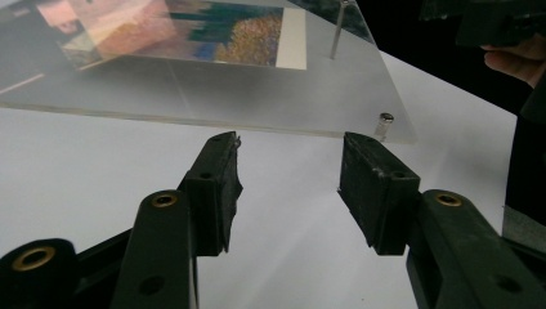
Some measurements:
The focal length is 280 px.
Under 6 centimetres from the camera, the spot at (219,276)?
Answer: no
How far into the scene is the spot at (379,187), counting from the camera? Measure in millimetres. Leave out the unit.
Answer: 78
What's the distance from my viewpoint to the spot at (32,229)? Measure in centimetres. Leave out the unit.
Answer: 14.1
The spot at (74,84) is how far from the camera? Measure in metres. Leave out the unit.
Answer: 0.173
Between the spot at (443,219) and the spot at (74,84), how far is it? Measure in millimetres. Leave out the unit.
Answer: 205
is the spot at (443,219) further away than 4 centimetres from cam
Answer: yes
